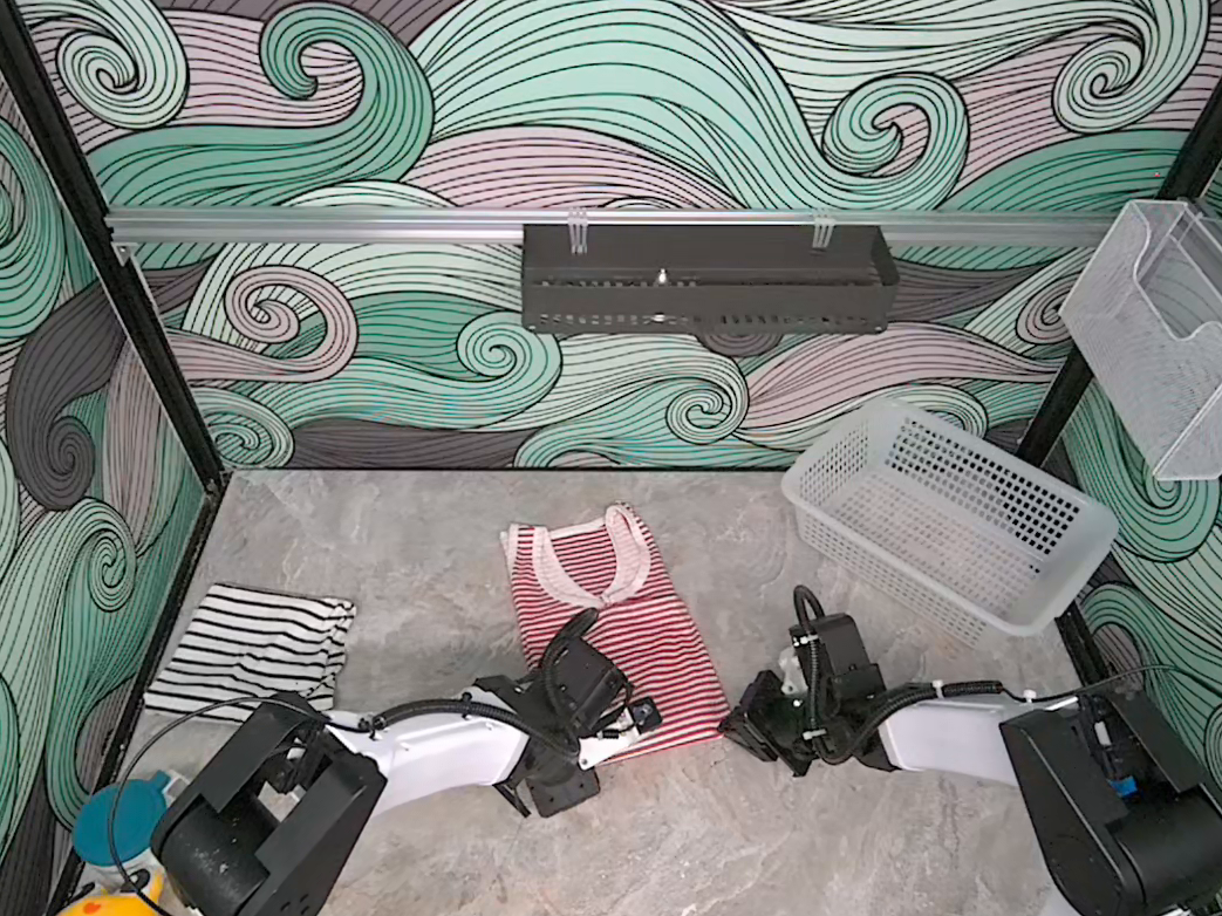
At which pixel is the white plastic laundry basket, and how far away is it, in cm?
(968, 527), 115.8 cm
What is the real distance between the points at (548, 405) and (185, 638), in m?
0.555
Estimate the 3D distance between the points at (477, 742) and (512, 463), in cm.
71.1
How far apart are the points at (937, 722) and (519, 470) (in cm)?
76.3
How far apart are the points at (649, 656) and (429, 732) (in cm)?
47.2
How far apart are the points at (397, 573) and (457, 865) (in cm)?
40.1
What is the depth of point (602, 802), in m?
0.921
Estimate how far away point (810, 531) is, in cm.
110.5
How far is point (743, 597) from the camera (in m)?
1.098
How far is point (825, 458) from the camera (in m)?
1.136
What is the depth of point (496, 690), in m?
0.679
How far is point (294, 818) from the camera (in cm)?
47.6
